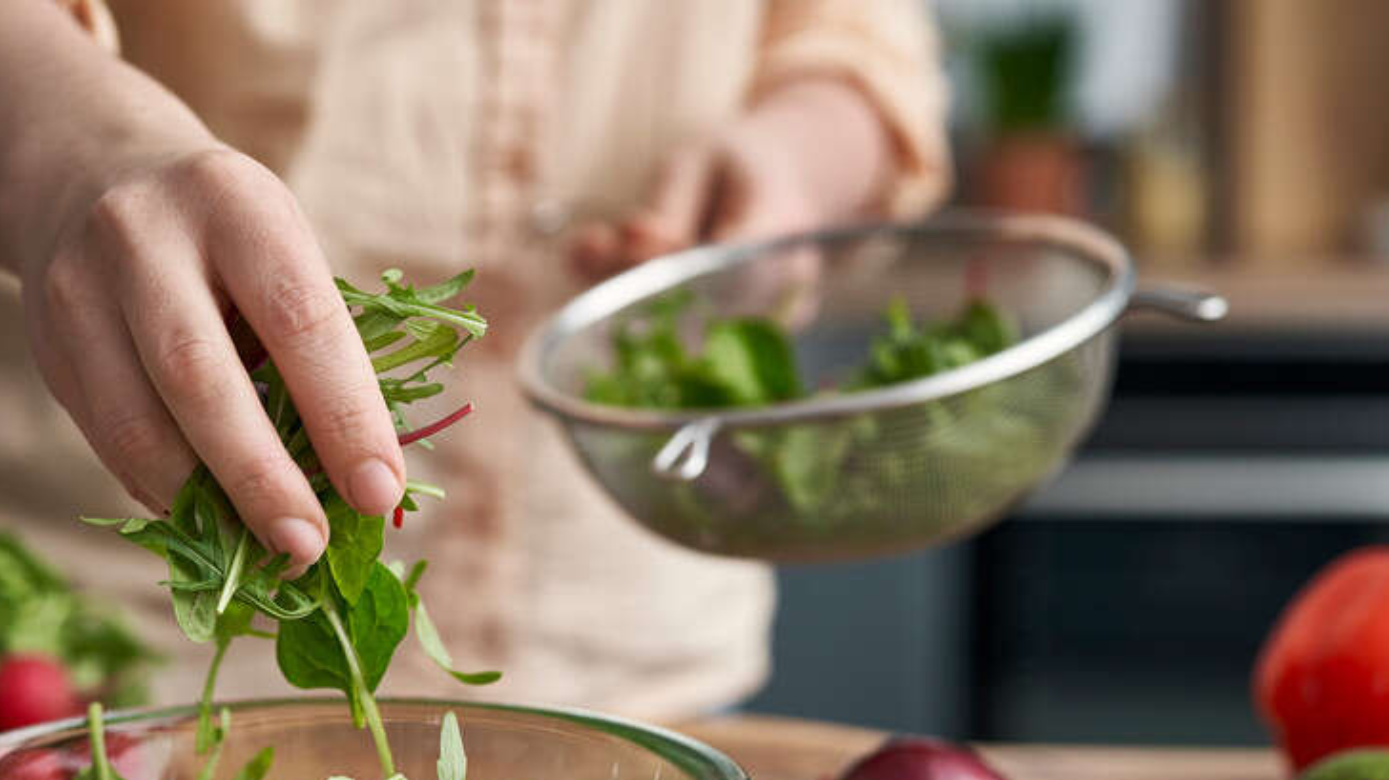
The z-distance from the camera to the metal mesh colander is 101.0 cm.
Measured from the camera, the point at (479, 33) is 123.7 cm away.
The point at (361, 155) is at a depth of 122.8 cm.
